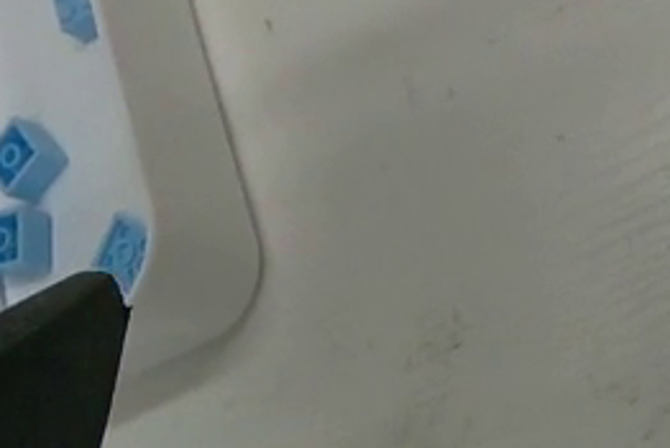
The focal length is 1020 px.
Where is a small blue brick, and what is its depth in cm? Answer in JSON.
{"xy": [26, 162], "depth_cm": 27.2}
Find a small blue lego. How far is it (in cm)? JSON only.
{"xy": [124, 241], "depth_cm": 25.8}
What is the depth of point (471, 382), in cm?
21.8
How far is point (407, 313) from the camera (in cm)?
22.8
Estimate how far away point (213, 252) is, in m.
0.23
